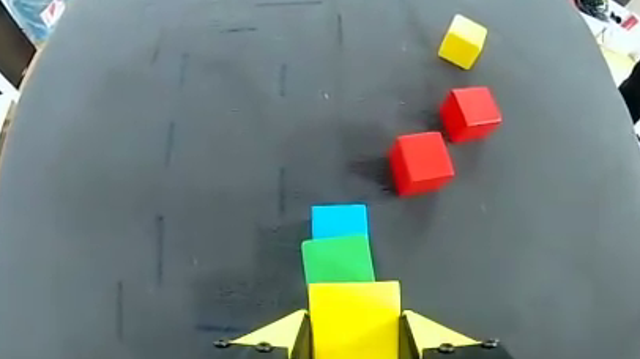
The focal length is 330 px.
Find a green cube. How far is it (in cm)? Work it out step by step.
Pixel: (333, 260)
Edge pixels: (303, 263), (370, 257)
Apparent size = sqrt((370 - 303)^2 + (263 - 257)^2) = 67 px
Physical size: about 3.0 cm
Depth = focal length * physical size / apparent size = 330 * 3.0 / 67 = 14.8 cm
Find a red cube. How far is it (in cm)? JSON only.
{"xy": [470, 112], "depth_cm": 21.6}
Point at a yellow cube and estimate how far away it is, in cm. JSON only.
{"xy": [355, 315], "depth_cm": 10.6}
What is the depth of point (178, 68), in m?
0.23
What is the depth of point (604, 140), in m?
0.27
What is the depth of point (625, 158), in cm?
26.7
